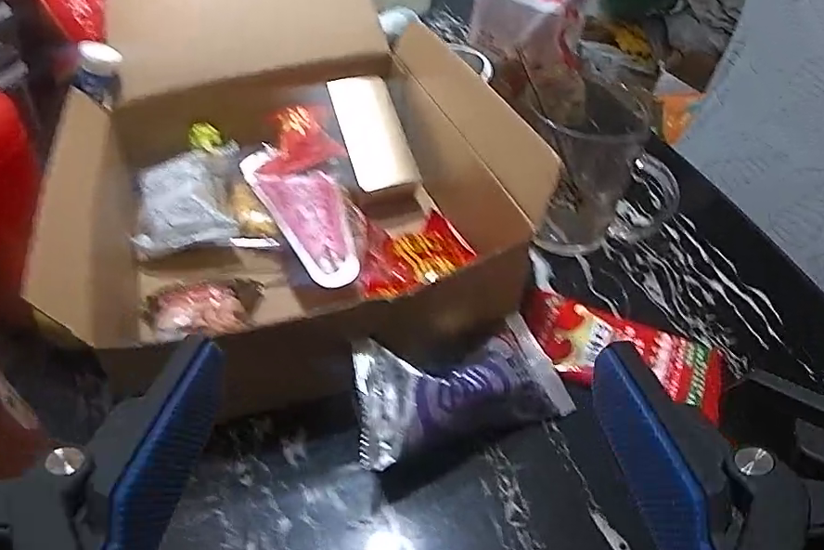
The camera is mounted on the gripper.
From the camera's view, does the silver packet @ (181,201) sit to the right or to the left of the pale rectangular box @ (374,142)?

Left.

Judging by the image, which way, down or up, should the cardboard box @ (312,343) go to reach the silver packet @ (181,201)?

Up.

I need to know whether the pale rectangular box @ (374,142) is too wide for fingers that open to 0.02 m. Is it? (yes/no)

Yes.

i want the pale rectangular box @ (374,142) where the red-and-yellow pack @ (418,253) is. how far left/right, up/down and forward/back in camera terms? Report lengths in meters. Roughly is fine.

0.03 m to the right / 0.07 m down / 0.07 m back.

Going by the photo, to move the silver packet @ (181,201) to where the pink wrapper @ (312,222) is, would you go right or left?

Right.

